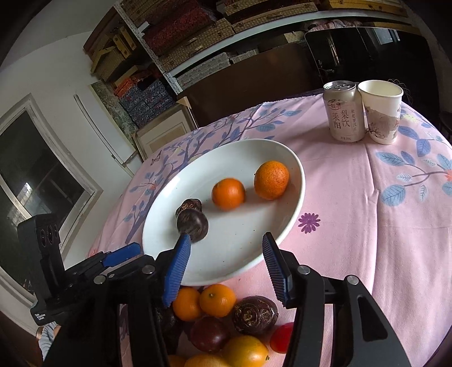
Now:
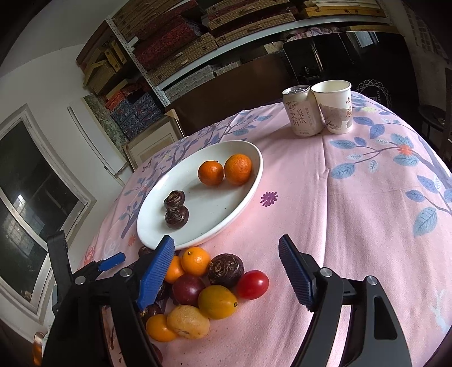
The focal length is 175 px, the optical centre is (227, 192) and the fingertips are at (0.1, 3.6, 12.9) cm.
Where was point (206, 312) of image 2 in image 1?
[231, 363]
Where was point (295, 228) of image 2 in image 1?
[342, 267]
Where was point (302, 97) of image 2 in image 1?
[348, 96]
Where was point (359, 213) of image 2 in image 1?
[409, 253]
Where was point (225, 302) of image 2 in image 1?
[255, 354]
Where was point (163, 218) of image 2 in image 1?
[175, 228]
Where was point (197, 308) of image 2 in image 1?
[221, 359]
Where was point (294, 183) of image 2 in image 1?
[339, 204]
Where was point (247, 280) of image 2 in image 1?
[282, 333]
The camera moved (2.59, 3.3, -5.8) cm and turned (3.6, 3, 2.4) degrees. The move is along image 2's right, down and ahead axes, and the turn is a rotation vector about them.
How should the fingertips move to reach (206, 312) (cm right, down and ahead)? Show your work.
In image 1: (231, 363)
Lens distortion: too large to triangulate
Depth by eye ≈ 13.6 cm
Right of the camera ≈ -2.0 cm
Down from the camera ≈ 11.3 cm
From the fingertips = (right, down, depth) - fingertips = (-2.0, 11.3, 13.6) - (0.1, 3.6, 12.9) = (-2.1, 7.7, 0.7) cm
Between the fingers? no
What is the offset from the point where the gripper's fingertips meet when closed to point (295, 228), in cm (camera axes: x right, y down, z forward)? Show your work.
In image 1: (342, 267)
Lens distortion: too large to triangulate
Depth by eye ≈ 18.5 cm
Right of the camera ≈ 7.8 cm
Down from the camera ≈ 4.1 cm
From the fingertips = (right, down, depth) - fingertips = (7.8, 4.1, 18.5) - (0.1, 3.6, 12.9) = (7.7, 0.5, 5.6) cm
Between the fingers? no
